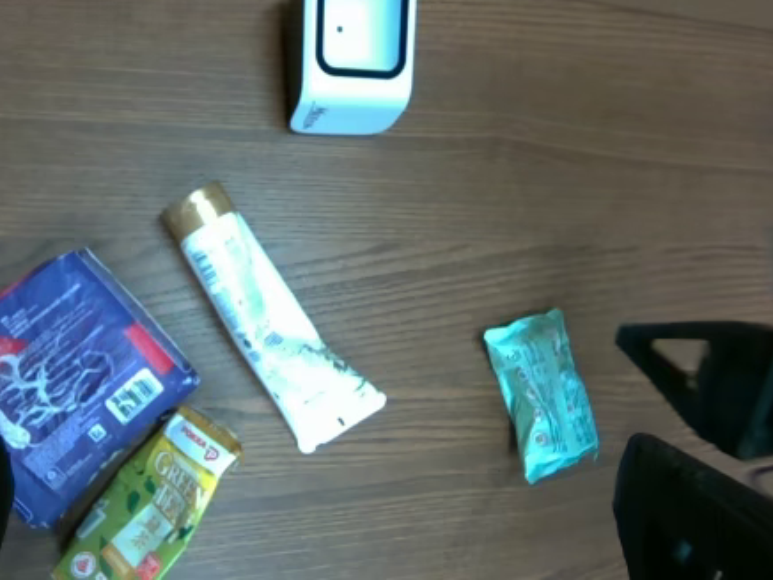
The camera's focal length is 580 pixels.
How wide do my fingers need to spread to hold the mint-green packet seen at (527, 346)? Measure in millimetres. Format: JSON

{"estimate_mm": 68}

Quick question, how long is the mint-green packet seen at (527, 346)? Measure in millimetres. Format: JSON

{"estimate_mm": 127}

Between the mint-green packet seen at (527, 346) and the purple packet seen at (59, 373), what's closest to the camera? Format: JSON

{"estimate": "purple packet"}

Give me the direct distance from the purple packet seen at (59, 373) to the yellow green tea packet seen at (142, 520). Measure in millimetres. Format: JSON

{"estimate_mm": 108}

